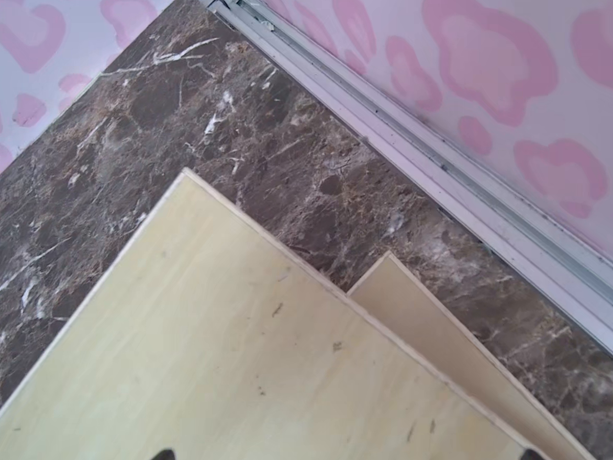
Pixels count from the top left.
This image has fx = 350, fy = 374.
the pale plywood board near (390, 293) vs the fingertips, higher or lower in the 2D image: Higher.
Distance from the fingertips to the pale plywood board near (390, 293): 12.3 centimetres.
